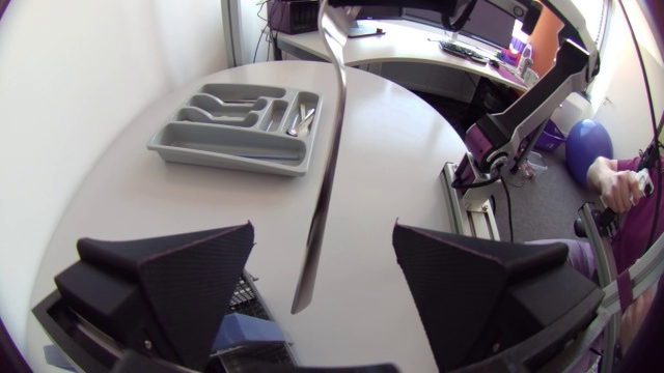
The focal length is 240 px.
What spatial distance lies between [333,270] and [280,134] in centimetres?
27.7

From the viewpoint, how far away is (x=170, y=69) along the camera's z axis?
0.720 metres

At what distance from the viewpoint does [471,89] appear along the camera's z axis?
78.23 inches

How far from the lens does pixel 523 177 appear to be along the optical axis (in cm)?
144.5

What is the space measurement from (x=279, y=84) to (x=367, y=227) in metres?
0.533

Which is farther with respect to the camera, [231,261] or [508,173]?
[508,173]

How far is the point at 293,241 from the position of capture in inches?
13.64

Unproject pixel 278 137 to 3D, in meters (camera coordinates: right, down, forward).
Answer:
(-0.087, -0.063, 0.457)

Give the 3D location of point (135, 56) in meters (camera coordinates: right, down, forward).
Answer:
(-0.611, -0.369, 0.519)

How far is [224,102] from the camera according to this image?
0.616 meters

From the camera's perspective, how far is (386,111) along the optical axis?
0.611 meters

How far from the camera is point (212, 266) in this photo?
0.068 metres

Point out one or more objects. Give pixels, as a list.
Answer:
- blade [319,207]
- organizer [233,155]

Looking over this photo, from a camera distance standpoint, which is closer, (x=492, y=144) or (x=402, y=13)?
(x=492, y=144)

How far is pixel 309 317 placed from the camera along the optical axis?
267 mm

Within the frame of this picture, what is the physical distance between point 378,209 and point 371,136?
20.2cm

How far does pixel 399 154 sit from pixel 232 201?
35.2 cm

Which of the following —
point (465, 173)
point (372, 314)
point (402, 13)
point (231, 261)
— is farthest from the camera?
point (402, 13)
